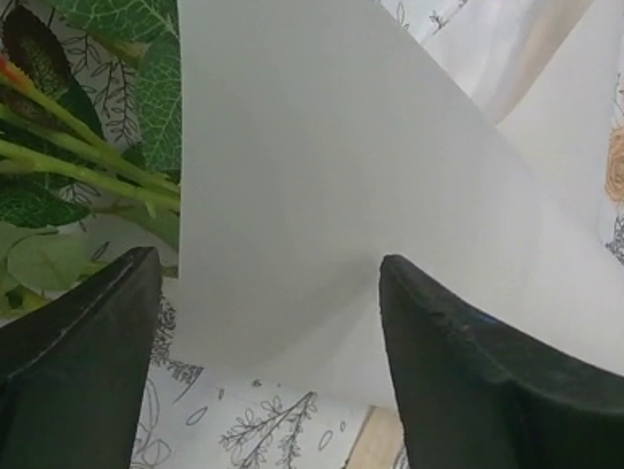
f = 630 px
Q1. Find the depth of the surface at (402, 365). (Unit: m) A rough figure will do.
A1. Depth: 0.13 m.

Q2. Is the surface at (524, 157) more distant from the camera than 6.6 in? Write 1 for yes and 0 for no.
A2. 1

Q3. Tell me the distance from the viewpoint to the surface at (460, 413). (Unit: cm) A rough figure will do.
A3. 9 cm from the camera.

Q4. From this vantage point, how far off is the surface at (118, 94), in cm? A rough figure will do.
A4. Its depth is about 20 cm.

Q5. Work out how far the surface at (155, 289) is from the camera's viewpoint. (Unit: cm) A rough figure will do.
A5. Close to 15 cm.

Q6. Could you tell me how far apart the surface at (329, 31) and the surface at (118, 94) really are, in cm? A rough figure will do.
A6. Straight line: 9 cm.

